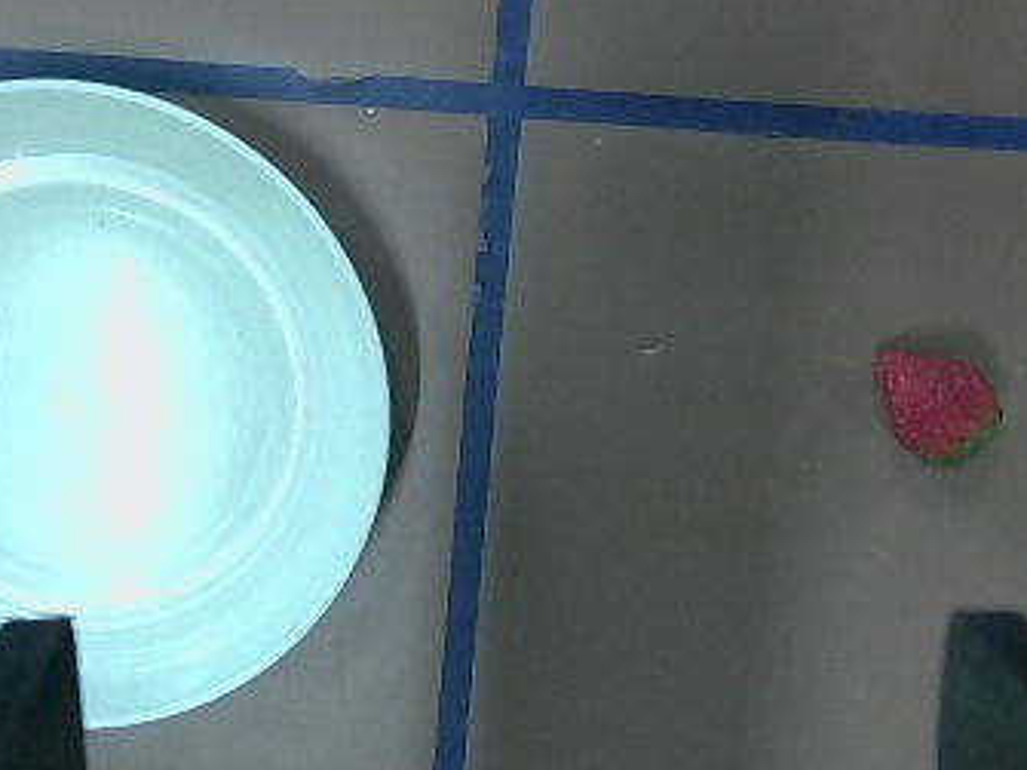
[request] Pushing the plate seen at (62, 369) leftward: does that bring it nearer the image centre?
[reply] No
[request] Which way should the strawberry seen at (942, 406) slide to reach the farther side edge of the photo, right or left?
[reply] Left
